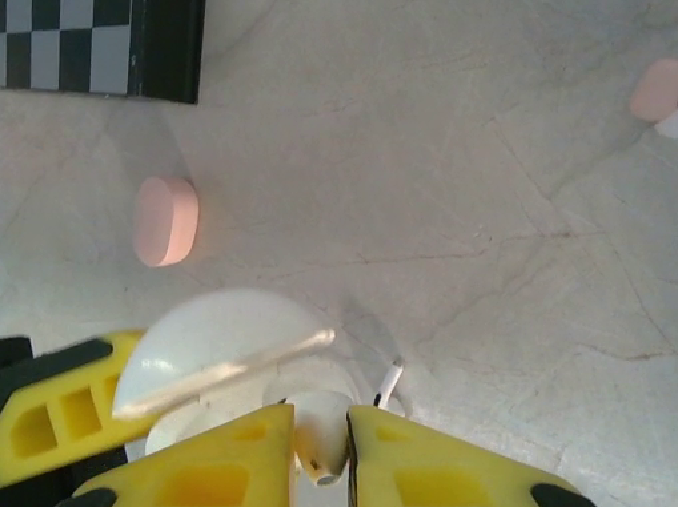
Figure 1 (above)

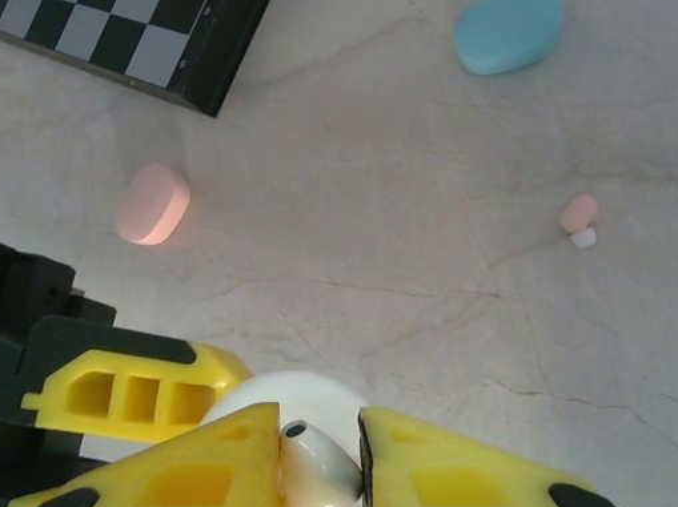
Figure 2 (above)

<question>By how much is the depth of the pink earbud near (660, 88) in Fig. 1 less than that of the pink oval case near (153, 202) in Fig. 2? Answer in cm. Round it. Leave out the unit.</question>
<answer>18</answer>
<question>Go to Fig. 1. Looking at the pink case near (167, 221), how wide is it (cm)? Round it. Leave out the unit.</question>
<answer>4</answer>
